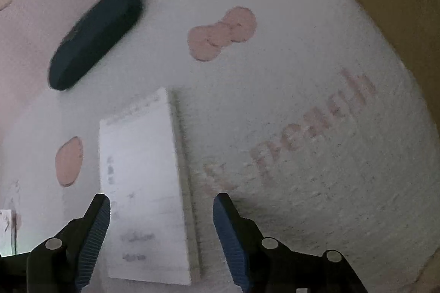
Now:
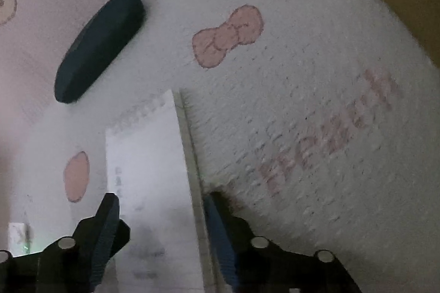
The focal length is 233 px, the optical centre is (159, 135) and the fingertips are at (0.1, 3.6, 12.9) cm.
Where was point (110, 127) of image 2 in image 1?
[103, 118]
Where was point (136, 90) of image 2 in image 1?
[132, 79]
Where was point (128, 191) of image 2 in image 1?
[120, 179]
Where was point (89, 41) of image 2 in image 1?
[86, 31]
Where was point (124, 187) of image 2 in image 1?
[116, 175]
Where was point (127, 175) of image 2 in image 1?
[120, 164]
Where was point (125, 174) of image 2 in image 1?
[118, 163]
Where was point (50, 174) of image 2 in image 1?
[41, 159]
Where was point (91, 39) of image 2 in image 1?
[88, 29]
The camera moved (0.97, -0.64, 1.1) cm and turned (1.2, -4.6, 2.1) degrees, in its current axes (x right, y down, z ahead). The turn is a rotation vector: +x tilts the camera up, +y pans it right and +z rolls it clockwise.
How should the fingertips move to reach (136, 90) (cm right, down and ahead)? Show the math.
In image 1: (132, 79)
Lens distortion: small
Without the rotation = (132, 79) rotated by (-1.2, 4.6, -2.1) degrees = (149, 85)
Parallax in x = 149 - 136 = 13 px
Pixels from centre = 149 - 159 = -10 px
Depth = (focal length * move right - pixels from centre * move ahead) / parallax = (233 * 0.97 - (-10) * 1.1) / 13 = (226.01 - (-11)) / 13 = 237.01 / 13 = 18.2 cm
Right of the camera = (x - centre x) * depth / focal length = (136 - 159) * 18.2 / 233 = -1.8 cm
Down from the camera = (y - centre y) * depth / focal length = (90 - 135) * 18.2 / 233 = -3.5 cm
Offset = (right, down, depth) - fingertips = (-1.8, -3.5, 18.2) - (0.1, 3.6, 12.9) = (-1.9, -7.1, 5.3) cm
Is that point where the fingertips would close? no
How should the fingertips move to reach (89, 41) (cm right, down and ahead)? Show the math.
In image 1: (86, 31)
Lens distortion: too large to triangulate
Depth by eye: about 20.8 cm
Right of the camera: about -6.9 cm
Down from the camera: about -9.2 cm
Offset = (right, down, depth) - fingertips = (-6.9, -9.2, 20.8) - (0.1, 3.6, 12.9) = (-7.0, -12.8, 7.9) cm
Is that point where the fingertips would close? no
